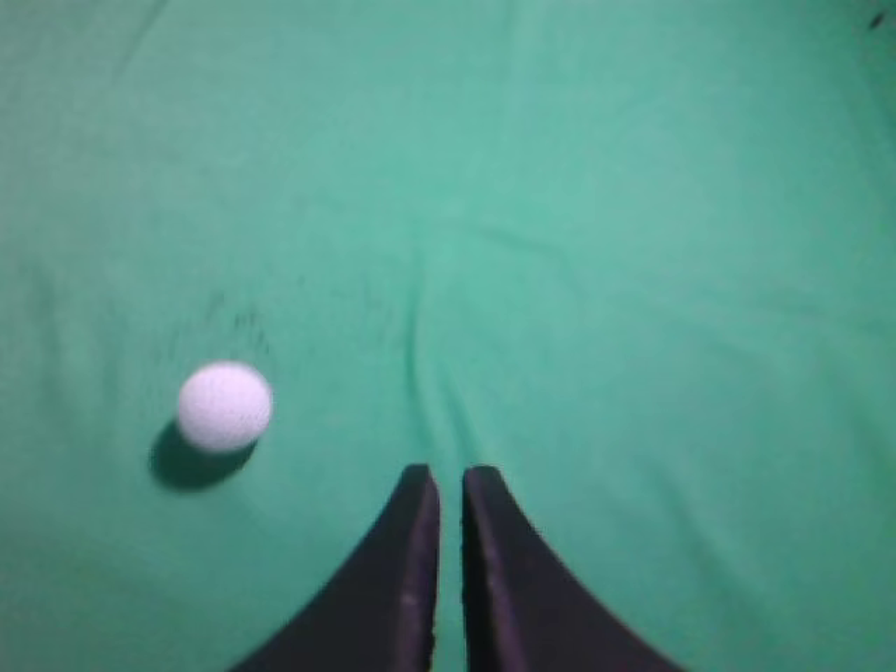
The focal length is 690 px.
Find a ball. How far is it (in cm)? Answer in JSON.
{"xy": [226, 402], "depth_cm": 28.5}
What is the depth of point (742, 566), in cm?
31.1
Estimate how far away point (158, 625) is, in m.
0.280
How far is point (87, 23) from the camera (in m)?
0.420
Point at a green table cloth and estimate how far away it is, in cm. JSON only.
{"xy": [567, 244], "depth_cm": 37.8}
